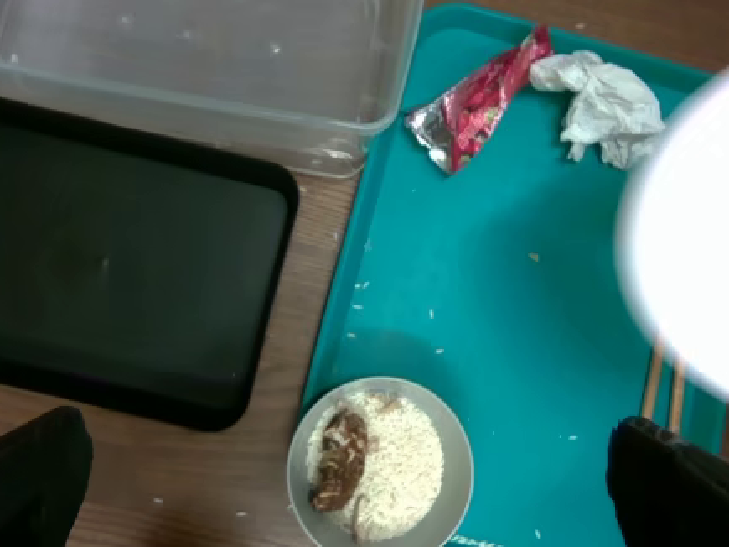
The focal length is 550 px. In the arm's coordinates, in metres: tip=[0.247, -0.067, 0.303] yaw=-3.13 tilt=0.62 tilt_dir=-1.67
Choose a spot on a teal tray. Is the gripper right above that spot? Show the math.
Teal tray: pixel (501, 328)
Spot straight below the gripper: (315, 358)
Gap right in the picture ~ 0.139 m
Gap up in the picture ~ 0.023 m
Picture right, in the arm's axes = (cos(yaw), sin(yaw)) = (cos(-3.13), sin(-3.13)) = (-1.000, -0.012)
Picture up, in the arm's axes = (-sin(yaw), cos(yaw)) = (0.012, -1.000)
Move = gap right * picture right + gap up * picture up = 0.139 * (-1.000, -0.012) + 0.023 * (0.012, -1.000) = (-0.139, -0.025) m
New position = tip + move = (0.247, -0.067) + (-0.139, -0.025) = (0.108, -0.092) m
Distance to move = sqrt((-0.139)**2 + (-0.025)**2) = 0.141 m
Lined up (within 0.02 m)? 0.141 >= 0.02, so no
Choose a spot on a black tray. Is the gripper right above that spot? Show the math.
Black tray: pixel (69, 272)
Spot straight below the gripper: (315, 358)
Gap right in the picture ~ -0.179 m
Gap up in the picture ~ 0.059 m
Picture right, in the arm's axes = (cos(yaw), sin(yaw)) = (cos(-3.13), sin(-3.13)) = (-1.000, -0.012)
Picture up, in the arm's axes = (-sin(yaw), cos(yaw)) = (0.012, -1.000)
Move = gap right * picture right + gap up * picture up = -0.179 * (-1.000, -0.012) + 0.059 * (0.012, -1.000) = (0.180, -0.057) m
New position = tip + move = (0.247, -0.067) + (0.180, -0.057) = (0.427, -0.124) m
Distance to move = sqrt(0.180**2 + (-0.057)**2) = 0.189 m
Lined up (within 0.02 m)? 0.189 >= 0.02, so no
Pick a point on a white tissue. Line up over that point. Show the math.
White tissue: pixel (612, 116)
Spot straight below the gripper: (315, 358)
Gap right in the picture ~ 0.215 m
Gap up in the picture ~ 0.179 m
Picture right, in the arm's axes = (cos(yaw), sin(yaw)) = (cos(-3.13), sin(-3.13)) = (-1.000, -0.012)
Picture up, in the arm's axes = (-sin(yaw), cos(yaw)) = (0.012, -1.000)
Move = gap right * picture right + gap up * picture up = 0.215 * (-1.000, -0.012) + 0.179 * (0.012, -1.000) = (-0.213, -0.182) m
New position = tip + move = (0.247, -0.067) + (-0.213, -0.182) = (0.034, -0.249) m
Distance to move = sqrt((-0.213)**2 + (-0.182)**2) = 0.280 m
Lined up to begin with (within 0.02 m)? 0.280 >= 0.02, so no
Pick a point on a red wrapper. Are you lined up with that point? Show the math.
Red wrapper: pixel (453, 125)
Spot straight below the gripper: (315, 358)
Gap right in the picture ~ 0.098 m
Gap up in the picture ~ 0.171 m
Picture right, in the arm's axes = (cos(yaw), sin(yaw)) = (cos(-3.13), sin(-3.13)) = (-1.000, -0.012)
Picture up, in the arm's axes = (-sin(yaw), cos(yaw)) = (0.012, -1.000)
Move = gap right * picture right + gap up * picture up = 0.098 * (-1.000, -0.012) + 0.171 * (0.012, -1.000) = (-0.096, -0.172) m
New position = tip + move = (0.247, -0.067) + (-0.096, -0.172) = (0.151, -0.239) m
Distance to move = sqrt((-0.096)**2 + (-0.172)**2) = 0.197 m
Lined up (within 0.02 m)? 0.197 >= 0.02, so no
